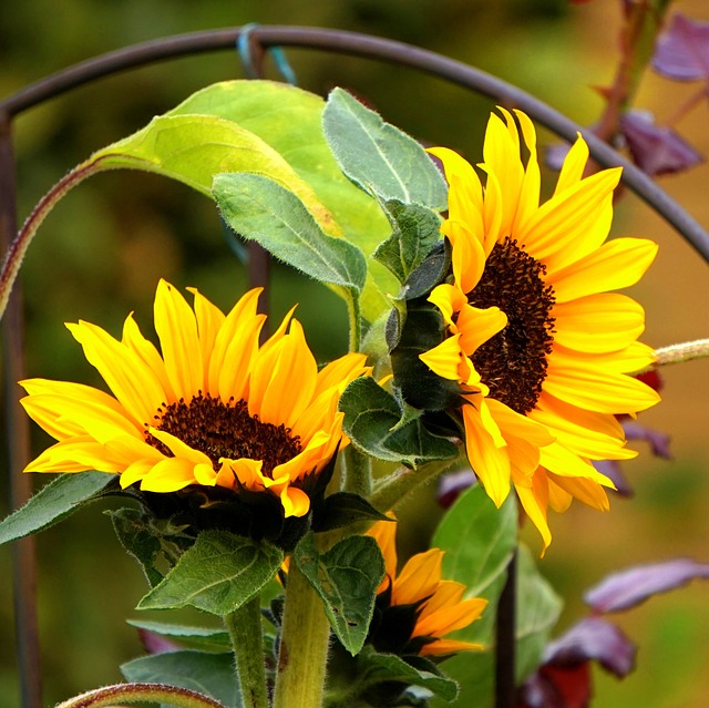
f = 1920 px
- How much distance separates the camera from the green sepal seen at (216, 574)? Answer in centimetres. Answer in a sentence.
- The green sepal seen at (216, 574) is at a depth of 59.9 centimetres.
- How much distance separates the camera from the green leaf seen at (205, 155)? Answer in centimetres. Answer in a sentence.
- The green leaf seen at (205, 155) is at a depth of 70.3 centimetres.
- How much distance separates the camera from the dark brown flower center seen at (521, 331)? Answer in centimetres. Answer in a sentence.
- The dark brown flower center seen at (521, 331) is at a depth of 64.3 centimetres.
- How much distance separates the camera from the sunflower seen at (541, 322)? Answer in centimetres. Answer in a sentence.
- The sunflower seen at (541, 322) is at a depth of 64.6 centimetres.
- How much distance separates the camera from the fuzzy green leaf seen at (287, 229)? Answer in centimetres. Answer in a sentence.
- The fuzzy green leaf seen at (287, 229) is at a depth of 62.7 centimetres.
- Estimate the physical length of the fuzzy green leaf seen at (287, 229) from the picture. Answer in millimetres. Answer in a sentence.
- The longest measurement of the fuzzy green leaf seen at (287, 229) is around 59 millimetres.
